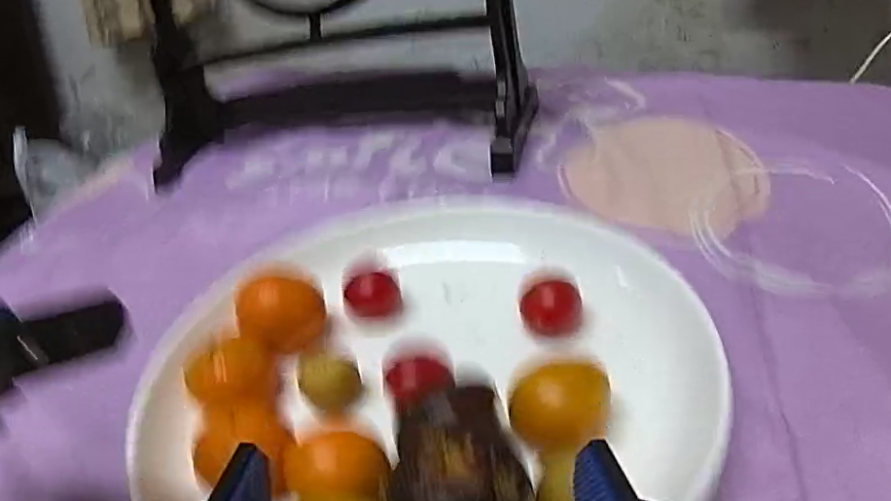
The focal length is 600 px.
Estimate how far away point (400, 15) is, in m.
1.06
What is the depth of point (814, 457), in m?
0.20
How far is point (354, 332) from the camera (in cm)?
31.1
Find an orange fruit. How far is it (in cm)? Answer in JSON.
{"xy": [280, 308], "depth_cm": 28.1}
